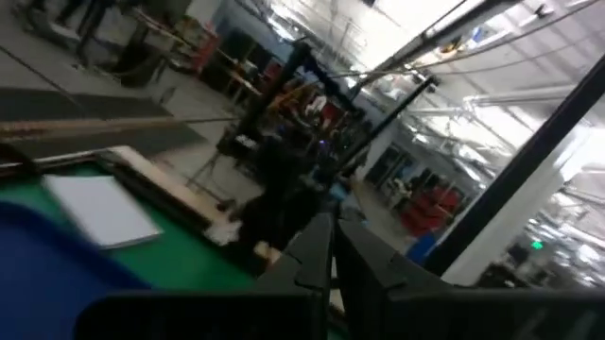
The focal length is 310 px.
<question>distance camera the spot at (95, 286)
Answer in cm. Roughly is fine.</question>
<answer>Roughly 47 cm from the viewpoint.</answer>
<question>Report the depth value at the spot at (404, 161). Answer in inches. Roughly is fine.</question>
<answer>Looks like 194 in.</answer>
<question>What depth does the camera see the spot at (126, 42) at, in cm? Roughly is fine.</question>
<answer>It's about 419 cm away.</answer>
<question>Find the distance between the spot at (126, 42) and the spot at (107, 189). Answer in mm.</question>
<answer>About 4426 mm, straight-line.</answer>
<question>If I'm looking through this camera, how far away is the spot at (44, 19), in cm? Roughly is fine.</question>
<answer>The spot at (44, 19) sits about 382 cm away.</answer>
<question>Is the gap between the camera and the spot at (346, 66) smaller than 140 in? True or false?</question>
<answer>false</answer>
